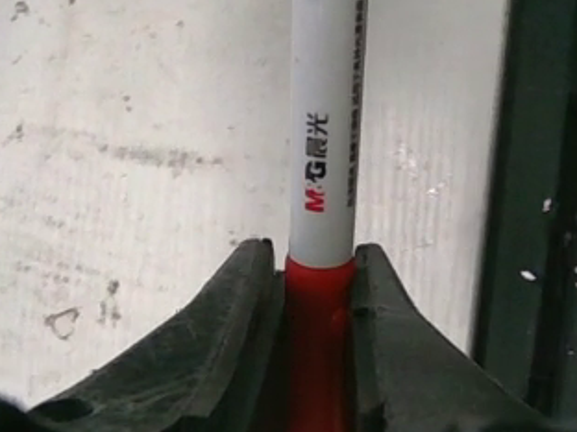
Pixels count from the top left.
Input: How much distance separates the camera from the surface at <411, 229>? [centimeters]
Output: 25.7
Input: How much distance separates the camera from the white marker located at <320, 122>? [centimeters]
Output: 11.0
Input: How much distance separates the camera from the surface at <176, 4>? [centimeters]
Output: 28.0
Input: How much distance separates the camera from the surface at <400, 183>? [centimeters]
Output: 25.7
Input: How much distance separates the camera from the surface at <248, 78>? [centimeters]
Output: 27.3
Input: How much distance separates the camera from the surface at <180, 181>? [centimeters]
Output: 28.2
